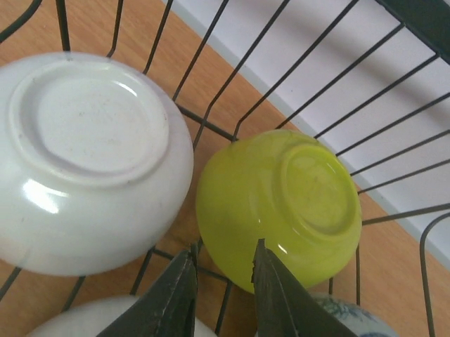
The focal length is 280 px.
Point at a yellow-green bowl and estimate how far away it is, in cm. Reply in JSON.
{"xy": [275, 186], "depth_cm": 14.7}
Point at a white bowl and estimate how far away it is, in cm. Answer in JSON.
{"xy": [97, 161], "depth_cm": 10.5}
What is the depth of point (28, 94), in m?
0.103
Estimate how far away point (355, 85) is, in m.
0.242
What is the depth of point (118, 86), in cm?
12.0
